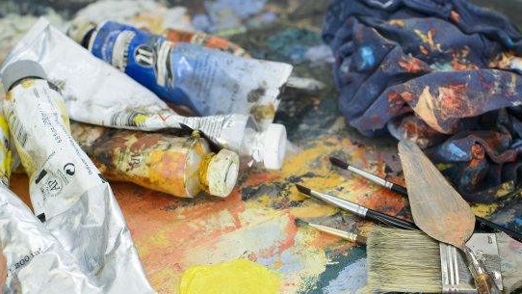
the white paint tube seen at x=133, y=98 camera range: 38.0 centimetres
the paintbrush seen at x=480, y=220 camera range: 33.9 centimetres
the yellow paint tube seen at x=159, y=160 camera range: 34.1 centimetres
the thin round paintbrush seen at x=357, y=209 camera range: 34.5 centimetres
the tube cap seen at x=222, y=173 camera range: 33.9 centimetres
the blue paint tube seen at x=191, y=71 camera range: 39.3 centimetres
